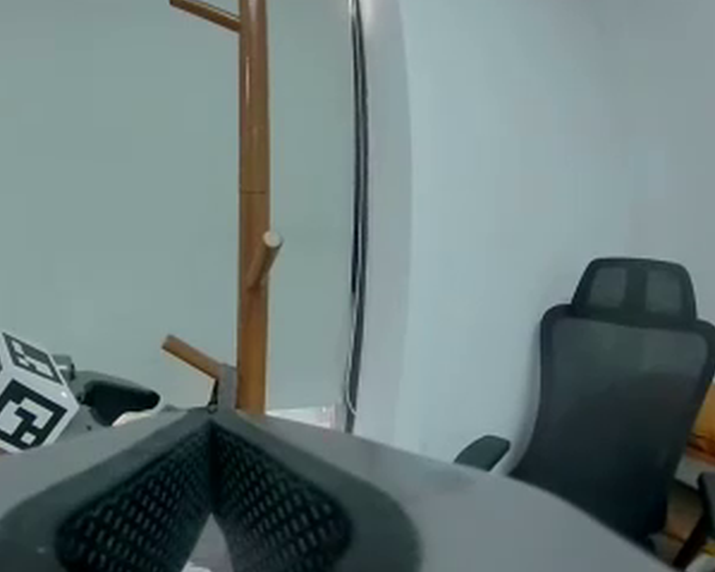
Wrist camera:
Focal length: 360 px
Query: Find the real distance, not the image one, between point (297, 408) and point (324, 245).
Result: 0.562 m.
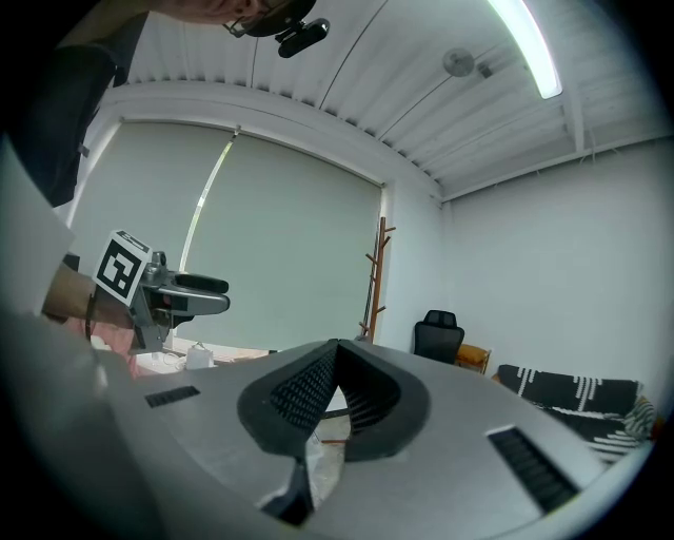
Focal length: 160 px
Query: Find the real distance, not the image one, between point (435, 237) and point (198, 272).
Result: 2.878 m.
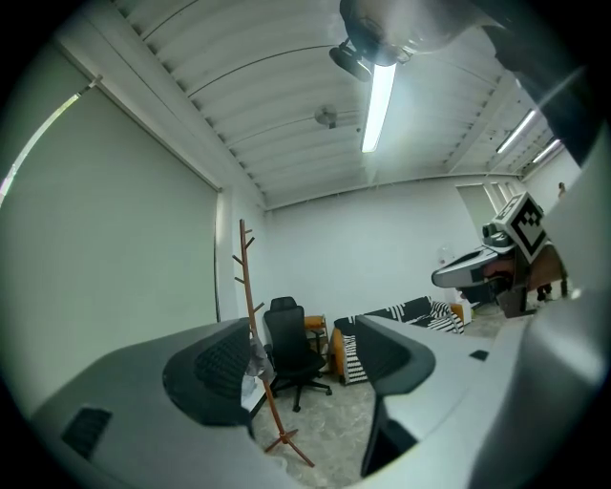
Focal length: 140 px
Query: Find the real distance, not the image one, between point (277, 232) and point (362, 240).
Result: 1.649 m.
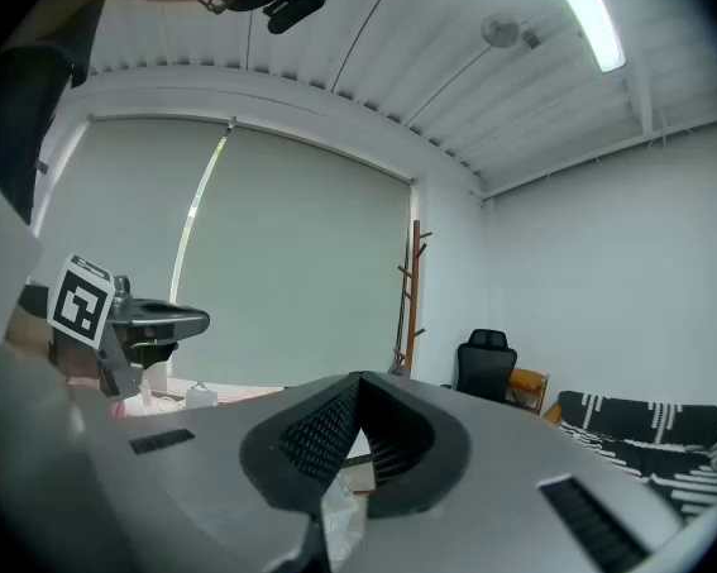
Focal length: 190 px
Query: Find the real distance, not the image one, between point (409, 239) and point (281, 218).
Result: 1.244 m.
